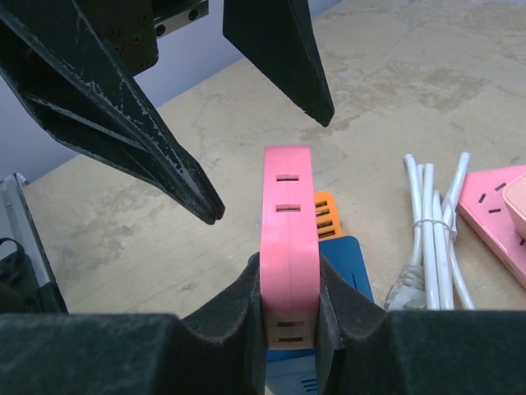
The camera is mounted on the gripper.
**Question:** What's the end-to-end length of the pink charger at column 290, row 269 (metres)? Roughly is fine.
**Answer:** roughly 0.07 m

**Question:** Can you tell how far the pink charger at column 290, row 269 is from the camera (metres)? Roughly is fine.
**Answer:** roughly 0.10 m

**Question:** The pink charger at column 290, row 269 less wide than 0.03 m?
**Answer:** yes

